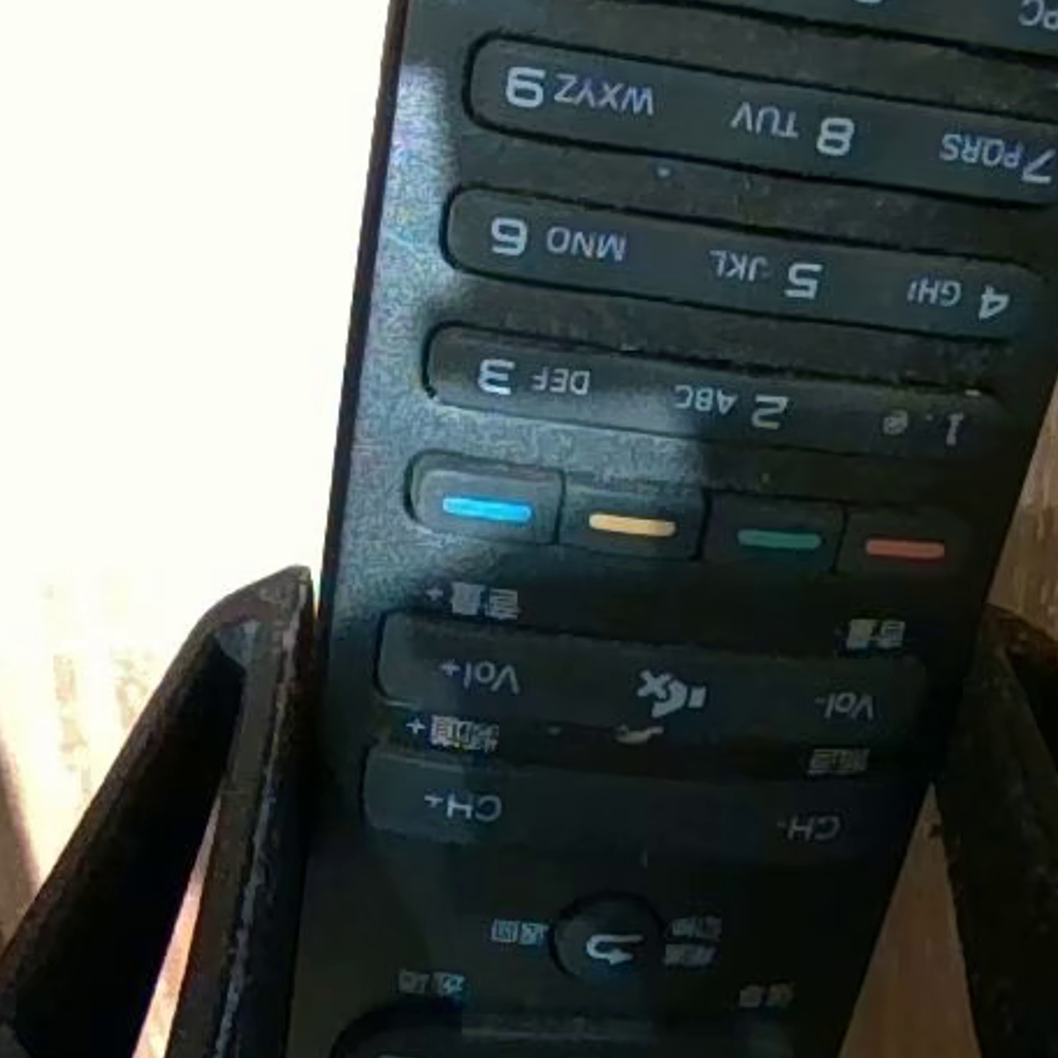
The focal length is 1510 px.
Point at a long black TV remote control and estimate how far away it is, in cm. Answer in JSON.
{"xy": [771, 47], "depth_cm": 9.3}
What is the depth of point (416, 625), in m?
0.10
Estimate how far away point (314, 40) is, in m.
0.13
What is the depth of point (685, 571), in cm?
10.5
